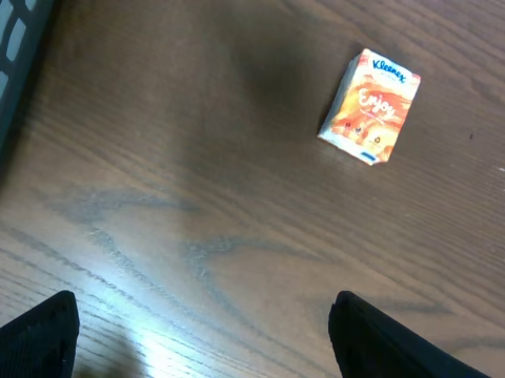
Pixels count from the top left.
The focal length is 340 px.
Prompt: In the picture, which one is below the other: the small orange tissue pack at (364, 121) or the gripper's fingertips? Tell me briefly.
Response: The gripper's fingertips appear below the small orange tissue pack at (364, 121) in the picture.

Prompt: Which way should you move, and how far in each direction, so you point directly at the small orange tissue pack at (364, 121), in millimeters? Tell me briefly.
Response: Shift 118 millimeters to the right and 8 millimeters up.

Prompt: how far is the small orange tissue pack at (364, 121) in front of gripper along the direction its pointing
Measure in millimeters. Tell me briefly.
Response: That'd be 174 millimeters.

